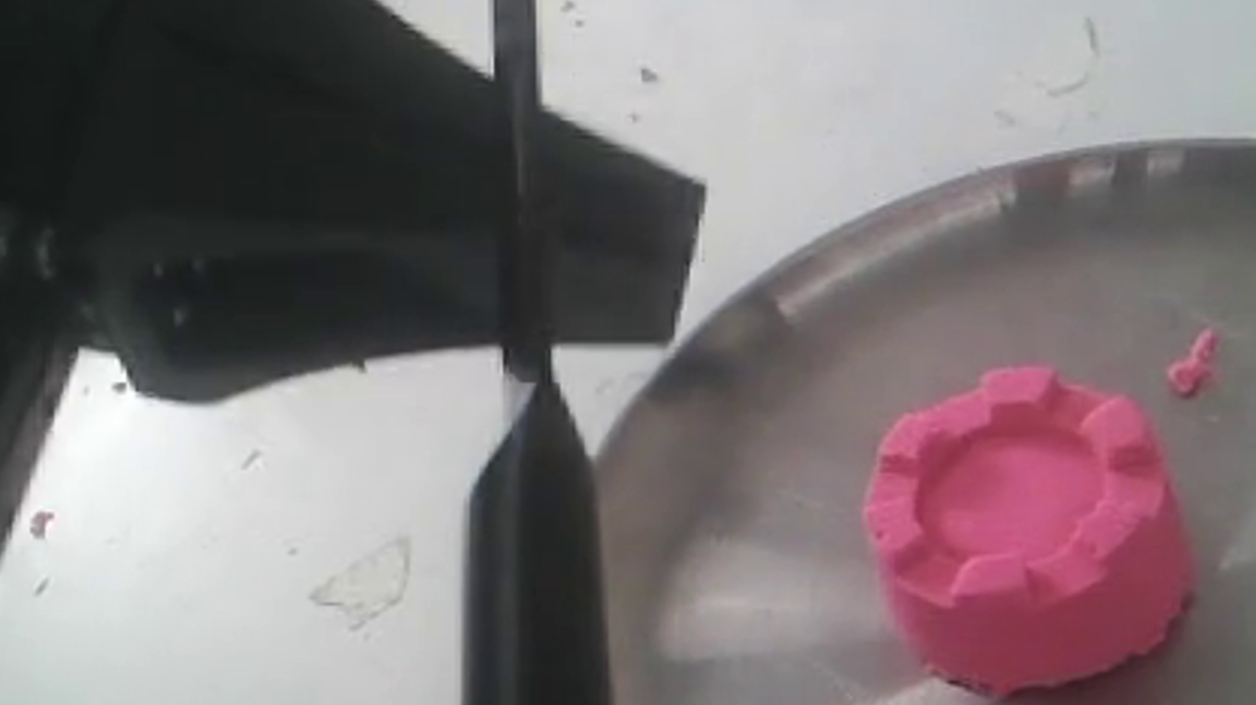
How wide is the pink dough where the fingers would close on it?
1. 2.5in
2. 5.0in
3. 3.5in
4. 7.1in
1
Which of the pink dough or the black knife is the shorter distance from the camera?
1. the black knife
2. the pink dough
1
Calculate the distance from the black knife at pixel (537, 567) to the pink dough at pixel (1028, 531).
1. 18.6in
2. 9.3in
2
